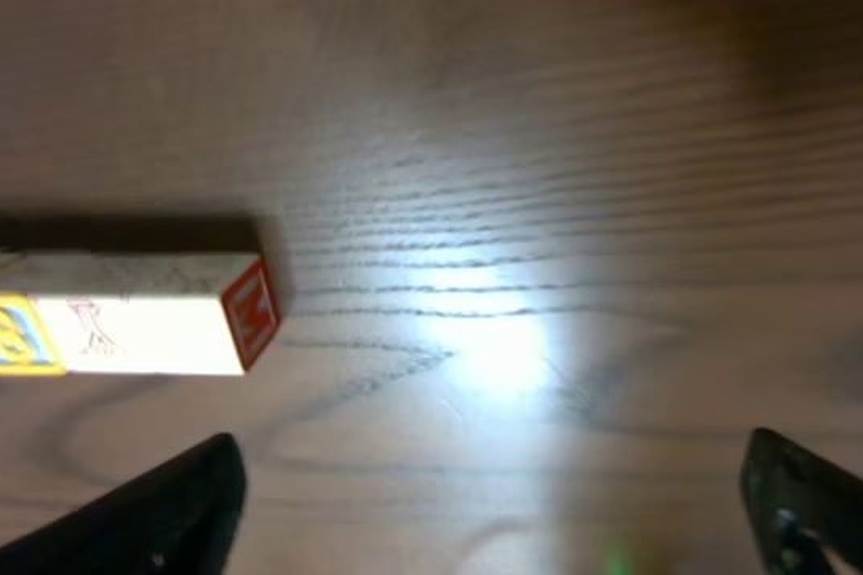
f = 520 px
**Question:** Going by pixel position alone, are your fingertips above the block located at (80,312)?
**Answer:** no

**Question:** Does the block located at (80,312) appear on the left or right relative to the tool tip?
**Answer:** left

